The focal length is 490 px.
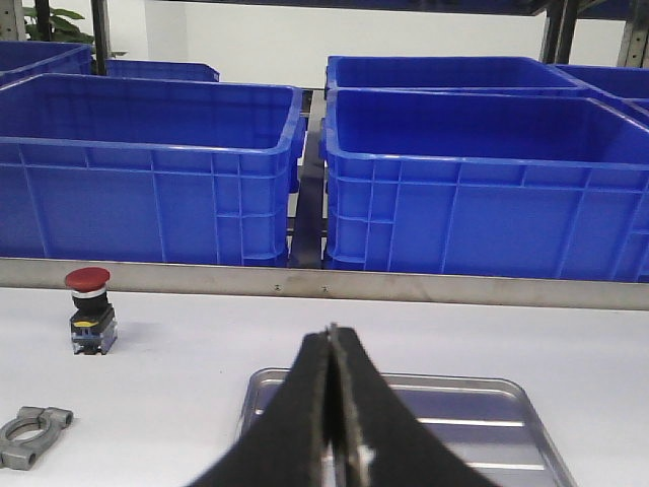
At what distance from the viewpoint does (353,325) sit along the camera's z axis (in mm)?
539

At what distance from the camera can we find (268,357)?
47.8 centimetres

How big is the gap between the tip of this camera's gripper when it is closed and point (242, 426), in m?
0.296

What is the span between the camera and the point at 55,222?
1.895 feet

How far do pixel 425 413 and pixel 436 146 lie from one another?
1.682 feet

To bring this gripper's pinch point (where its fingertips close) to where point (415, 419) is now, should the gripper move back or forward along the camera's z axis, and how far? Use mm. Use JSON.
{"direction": "back", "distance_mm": 41}

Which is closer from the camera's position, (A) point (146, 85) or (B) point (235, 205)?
(B) point (235, 205)

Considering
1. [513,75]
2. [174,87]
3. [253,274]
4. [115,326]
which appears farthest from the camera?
[513,75]

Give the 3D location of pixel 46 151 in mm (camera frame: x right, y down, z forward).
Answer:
(-300, -86, 533)

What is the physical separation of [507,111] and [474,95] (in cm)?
6.0

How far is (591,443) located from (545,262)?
242 mm

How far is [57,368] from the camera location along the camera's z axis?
17.85 inches

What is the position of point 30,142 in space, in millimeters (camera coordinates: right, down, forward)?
(-313, -95, 528)

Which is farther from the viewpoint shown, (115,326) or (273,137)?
(273,137)

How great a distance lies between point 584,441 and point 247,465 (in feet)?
1.328

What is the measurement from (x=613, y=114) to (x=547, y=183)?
280mm

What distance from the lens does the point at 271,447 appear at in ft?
0.232

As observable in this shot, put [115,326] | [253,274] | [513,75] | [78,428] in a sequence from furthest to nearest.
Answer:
[513,75]
[253,274]
[115,326]
[78,428]

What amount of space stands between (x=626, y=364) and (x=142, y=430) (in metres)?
0.445

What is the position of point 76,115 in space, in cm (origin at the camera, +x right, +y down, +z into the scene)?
(-40.9, -19.1, 81.4)

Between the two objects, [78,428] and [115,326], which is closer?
[78,428]

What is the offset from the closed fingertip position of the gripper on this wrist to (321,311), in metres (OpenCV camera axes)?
(-0.008, 0.058, 0.445)

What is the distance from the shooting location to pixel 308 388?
0.286ft

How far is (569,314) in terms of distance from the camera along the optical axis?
22.77 inches

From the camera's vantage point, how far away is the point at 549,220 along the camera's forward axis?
558 millimetres

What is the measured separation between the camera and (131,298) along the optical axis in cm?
57.8

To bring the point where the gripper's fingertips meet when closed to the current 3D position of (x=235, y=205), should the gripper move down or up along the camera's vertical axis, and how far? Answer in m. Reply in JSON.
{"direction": "up", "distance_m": 0.063}
